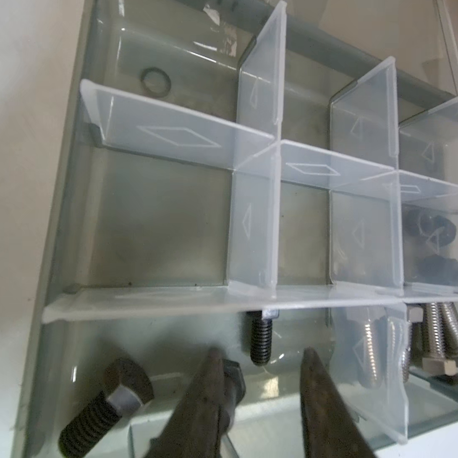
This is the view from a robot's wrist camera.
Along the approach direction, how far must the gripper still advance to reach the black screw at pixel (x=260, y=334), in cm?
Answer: about 4.6 centimetres
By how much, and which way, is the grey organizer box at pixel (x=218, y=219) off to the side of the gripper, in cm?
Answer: left: 2.4 centimetres
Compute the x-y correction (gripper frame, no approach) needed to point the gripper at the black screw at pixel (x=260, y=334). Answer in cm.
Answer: left: 0.1 centimetres; down: 4.0 centimetres
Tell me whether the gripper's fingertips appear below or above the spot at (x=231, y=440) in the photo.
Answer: above
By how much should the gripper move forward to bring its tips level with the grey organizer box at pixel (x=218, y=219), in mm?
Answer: about 80 millimetres
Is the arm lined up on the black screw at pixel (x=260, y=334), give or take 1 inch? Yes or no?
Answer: no
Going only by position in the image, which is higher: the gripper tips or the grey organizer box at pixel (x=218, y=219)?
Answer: the grey organizer box at pixel (x=218, y=219)
